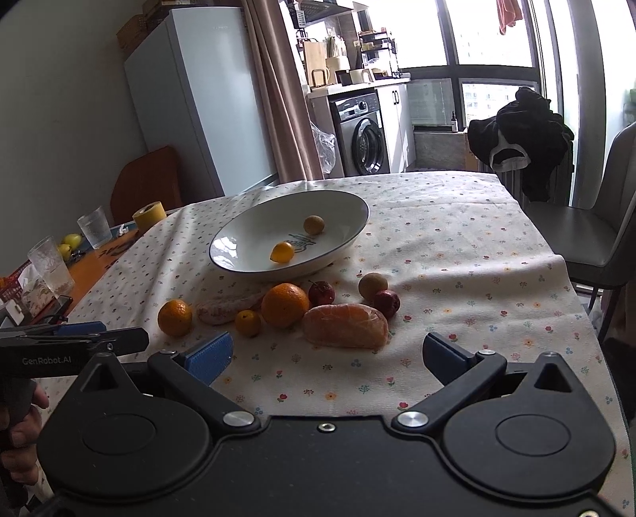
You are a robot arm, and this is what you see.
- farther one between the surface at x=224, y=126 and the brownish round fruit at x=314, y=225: The surface at x=224, y=126.
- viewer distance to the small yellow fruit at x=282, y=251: 0.34 m.
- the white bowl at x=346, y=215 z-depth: 0.39 m.
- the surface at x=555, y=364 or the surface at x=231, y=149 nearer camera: The surface at x=555, y=364.
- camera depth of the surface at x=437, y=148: 2.50 m.
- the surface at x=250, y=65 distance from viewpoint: 1.05 m.
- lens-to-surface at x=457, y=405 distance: 0.06 m.
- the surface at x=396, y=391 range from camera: 0.19 m.
